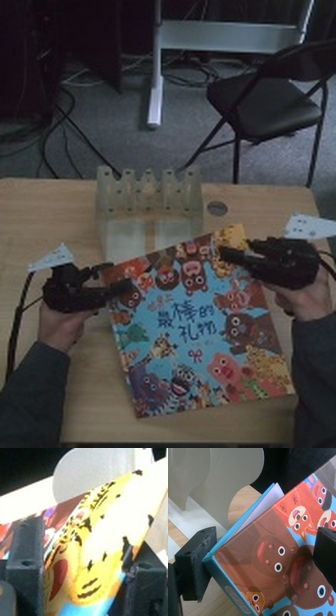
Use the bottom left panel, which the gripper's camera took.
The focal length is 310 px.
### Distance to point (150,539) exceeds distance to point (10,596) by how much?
324 millimeters

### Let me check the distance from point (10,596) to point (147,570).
35 millimeters

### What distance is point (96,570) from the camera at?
89 millimeters

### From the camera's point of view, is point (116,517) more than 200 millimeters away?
No

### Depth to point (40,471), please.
1278 millimeters

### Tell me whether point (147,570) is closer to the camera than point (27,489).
Yes

